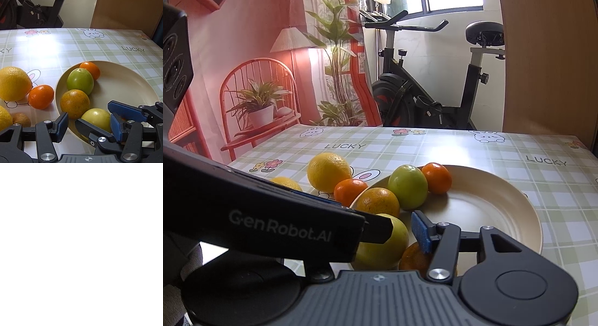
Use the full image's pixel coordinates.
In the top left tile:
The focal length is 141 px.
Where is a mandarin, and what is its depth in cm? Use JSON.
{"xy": [40, 94], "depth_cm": 19.8}
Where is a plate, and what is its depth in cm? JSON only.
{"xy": [129, 87], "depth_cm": 28.4}
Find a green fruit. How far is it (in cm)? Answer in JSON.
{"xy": [80, 80], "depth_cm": 21.9}
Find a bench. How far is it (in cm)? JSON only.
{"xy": [54, 49], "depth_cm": 34.2}
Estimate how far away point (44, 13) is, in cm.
93.5
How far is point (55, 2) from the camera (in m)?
0.853
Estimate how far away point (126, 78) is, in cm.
29.2
